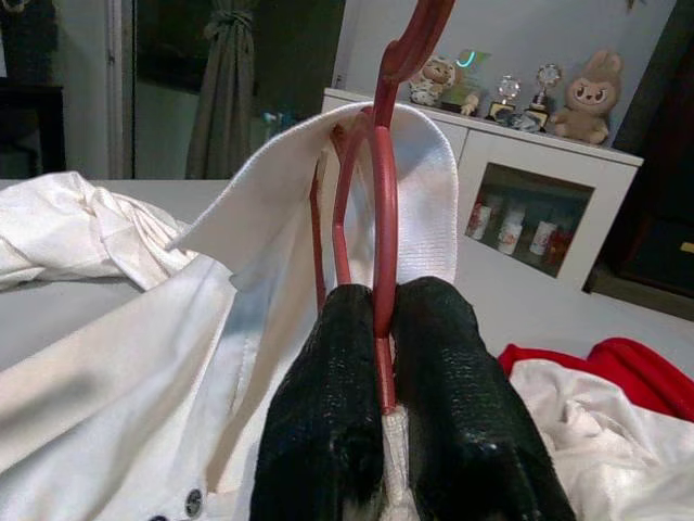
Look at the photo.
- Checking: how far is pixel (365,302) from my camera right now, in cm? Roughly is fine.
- 9 centimeters
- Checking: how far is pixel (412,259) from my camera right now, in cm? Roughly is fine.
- 11 centimeters
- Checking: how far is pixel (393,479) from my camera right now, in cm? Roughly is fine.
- 7 centimeters
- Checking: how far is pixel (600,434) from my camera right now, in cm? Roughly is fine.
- 28 centimeters
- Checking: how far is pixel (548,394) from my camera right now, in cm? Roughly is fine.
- 31 centimeters
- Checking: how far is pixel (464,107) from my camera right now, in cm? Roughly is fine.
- 127 centimeters
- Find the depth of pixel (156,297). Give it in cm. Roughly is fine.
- 25 centimeters
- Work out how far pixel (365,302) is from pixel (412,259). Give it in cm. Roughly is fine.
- 3 centimeters
